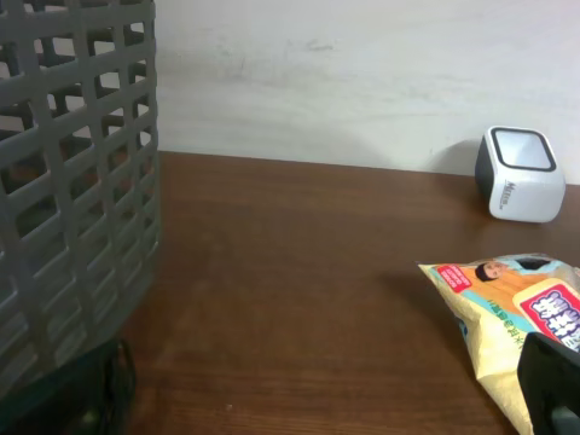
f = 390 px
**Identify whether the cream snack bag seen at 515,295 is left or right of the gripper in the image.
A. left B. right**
B

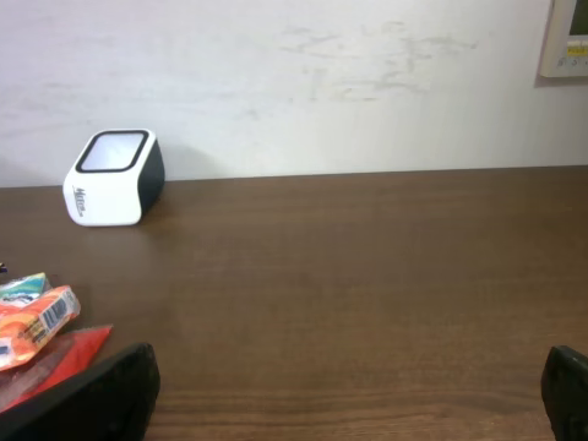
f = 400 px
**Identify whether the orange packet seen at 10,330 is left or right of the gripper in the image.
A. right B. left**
B

